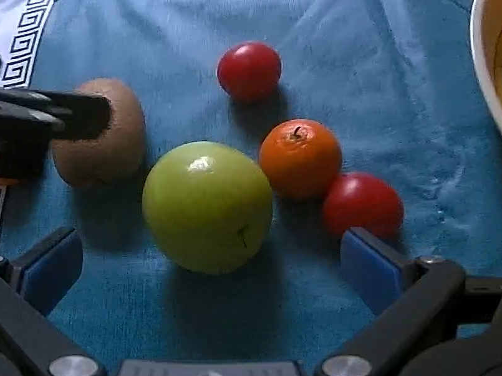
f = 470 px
The horizontal direction the cream bowl at (491, 91) must move in the image to reach the green apple is left.
The answer for where the cream bowl at (491, 91) is vertically in the image relative to the green apple is up.
